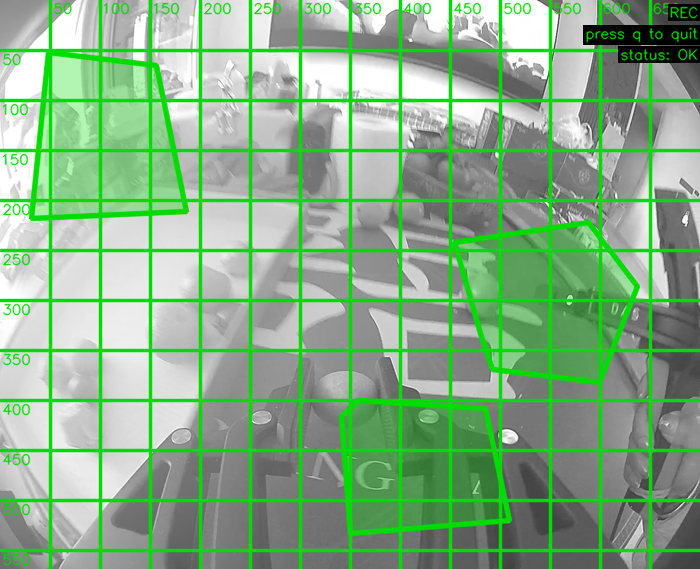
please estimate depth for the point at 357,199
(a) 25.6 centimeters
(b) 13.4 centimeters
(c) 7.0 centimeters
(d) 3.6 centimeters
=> a
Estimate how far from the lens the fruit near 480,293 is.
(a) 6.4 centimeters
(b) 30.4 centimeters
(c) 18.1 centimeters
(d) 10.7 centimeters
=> c
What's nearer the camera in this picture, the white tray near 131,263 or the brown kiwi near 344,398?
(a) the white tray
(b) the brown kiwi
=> b
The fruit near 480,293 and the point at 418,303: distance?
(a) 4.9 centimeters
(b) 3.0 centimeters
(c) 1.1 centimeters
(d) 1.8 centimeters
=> a
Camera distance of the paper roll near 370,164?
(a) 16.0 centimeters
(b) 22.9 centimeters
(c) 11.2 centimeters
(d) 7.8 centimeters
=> b
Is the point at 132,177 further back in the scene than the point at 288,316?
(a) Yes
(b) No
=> a
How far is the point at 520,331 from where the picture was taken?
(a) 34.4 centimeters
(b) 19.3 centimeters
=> b
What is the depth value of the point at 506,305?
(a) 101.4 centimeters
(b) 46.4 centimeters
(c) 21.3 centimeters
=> c
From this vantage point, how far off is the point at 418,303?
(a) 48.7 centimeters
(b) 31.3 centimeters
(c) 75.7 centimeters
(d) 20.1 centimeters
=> d
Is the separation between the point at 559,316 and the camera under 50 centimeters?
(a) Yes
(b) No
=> a
